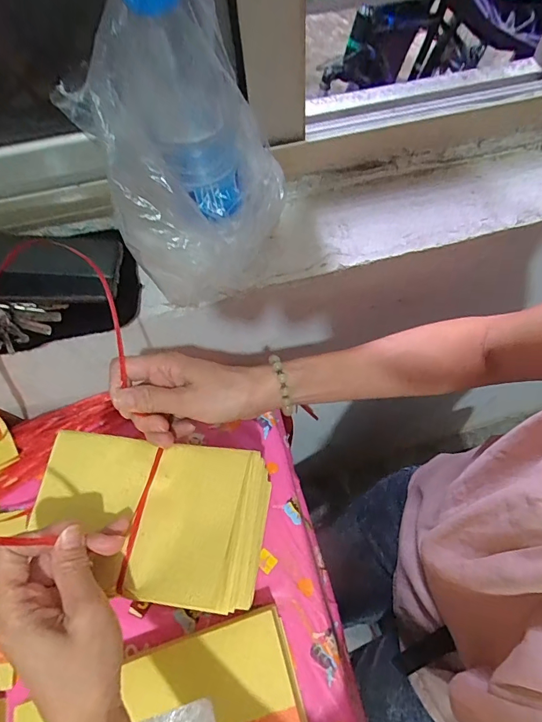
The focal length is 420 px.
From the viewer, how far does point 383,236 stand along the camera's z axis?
438 millimetres

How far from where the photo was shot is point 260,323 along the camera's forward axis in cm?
47.6

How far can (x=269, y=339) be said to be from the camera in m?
0.51

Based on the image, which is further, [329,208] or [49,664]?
[329,208]

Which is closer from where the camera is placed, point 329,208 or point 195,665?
point 195,665

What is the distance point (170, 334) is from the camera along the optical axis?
0.45 metres

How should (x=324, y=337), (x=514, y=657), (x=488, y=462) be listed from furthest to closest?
(x=324, y=337) > (x=488, y=462) > (x=514, y=657)

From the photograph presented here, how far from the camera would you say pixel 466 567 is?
286 millimetres

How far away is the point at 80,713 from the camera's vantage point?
0.769 ft

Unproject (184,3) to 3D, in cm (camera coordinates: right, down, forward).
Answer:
(-4.8, -20.3, 26.1)

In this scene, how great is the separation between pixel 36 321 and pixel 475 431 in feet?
3.90

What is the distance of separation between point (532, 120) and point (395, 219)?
6.89 inches

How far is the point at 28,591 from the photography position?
256 mm

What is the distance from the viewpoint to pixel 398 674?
49.6 cm

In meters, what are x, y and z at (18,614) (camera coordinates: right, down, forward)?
(-0.144, 0.146, 0.246)

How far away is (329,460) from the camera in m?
1.22

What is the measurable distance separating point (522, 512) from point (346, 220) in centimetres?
32.8

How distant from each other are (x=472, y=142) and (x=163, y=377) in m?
0.40

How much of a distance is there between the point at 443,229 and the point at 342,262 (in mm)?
113

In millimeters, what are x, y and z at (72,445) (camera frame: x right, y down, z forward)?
(-158, 69, 350)

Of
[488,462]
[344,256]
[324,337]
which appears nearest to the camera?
[488,462]

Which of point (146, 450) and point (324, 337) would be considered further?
point (324, 337)

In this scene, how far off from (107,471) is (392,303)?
36.1 centimetres
